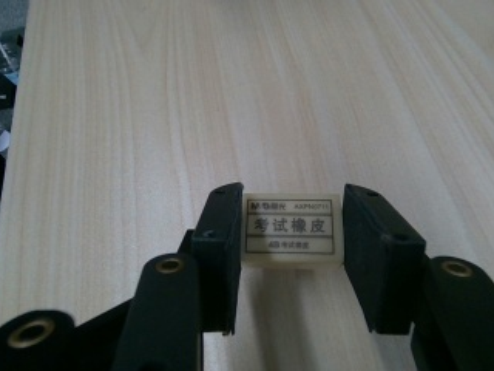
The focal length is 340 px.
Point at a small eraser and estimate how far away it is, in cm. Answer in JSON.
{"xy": [292, 224], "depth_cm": 9.0}
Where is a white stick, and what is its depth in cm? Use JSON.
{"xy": [0, 48], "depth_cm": 100.0}
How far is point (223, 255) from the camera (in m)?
0.071
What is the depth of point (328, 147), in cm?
14.9
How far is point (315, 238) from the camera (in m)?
0.088
